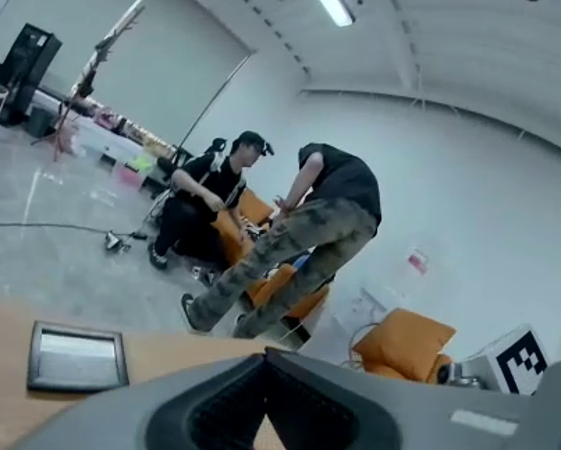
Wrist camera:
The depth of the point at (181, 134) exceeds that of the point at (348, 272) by 1.4m.
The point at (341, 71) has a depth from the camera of 2.8m.
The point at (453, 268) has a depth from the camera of 1.3m.
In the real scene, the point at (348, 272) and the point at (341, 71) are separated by 2.9m, point to point.
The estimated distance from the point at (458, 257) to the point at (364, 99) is 2.3m.
